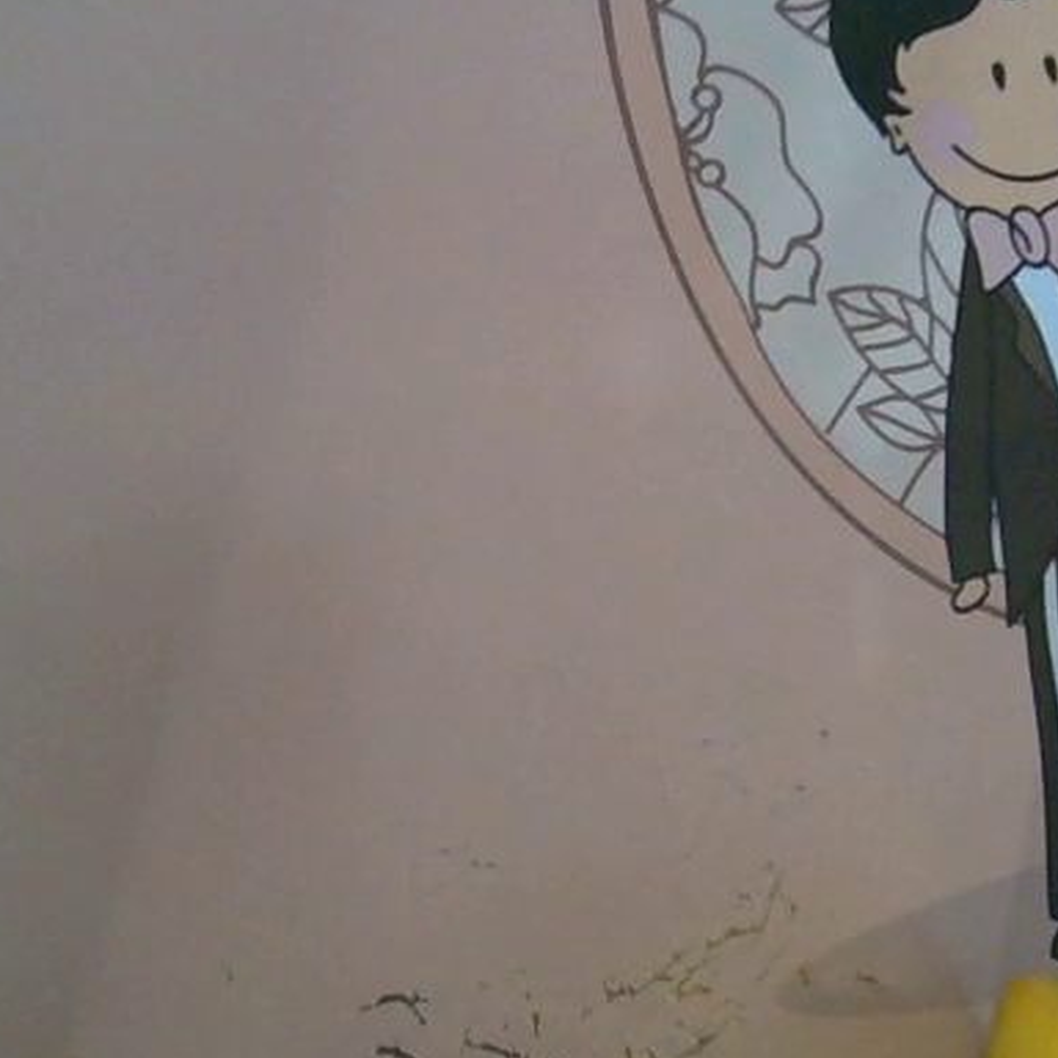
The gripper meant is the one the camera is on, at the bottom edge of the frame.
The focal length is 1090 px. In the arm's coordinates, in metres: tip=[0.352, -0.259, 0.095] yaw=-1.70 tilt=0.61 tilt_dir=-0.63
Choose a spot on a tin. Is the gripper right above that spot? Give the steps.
Tin: at (312, 522)
Where the gripper would land: (498, 1041)
Error right in the picture: about -0.019 m
Error up in the picture: about 0.042 m
Picture right, in the arm's axes = (cos(yaw), sin(yaw)) = (cos(-1.70), sin(-1.70)) = (-0.129, -0.992)
Picture up, in the arm's axes = (-sin(yaw), cos(yaw)) = (0.992, -0.129)
Move = error right * picture right + error up * picture up = -0.019 * (-0.129, -0.992) + 0.042 * (0.992, -0.129) = (0.044, 0.013) m
Goal = tip + move = (0.352, -0.259) + (0.044, 0.013) = (0.396, -0.246) m
Length of the move = sqrt(0.044^2 + 0.013^2) = 0.046 m
Lined up (within 0.02 m)? 0.046 >= 0.02, so no
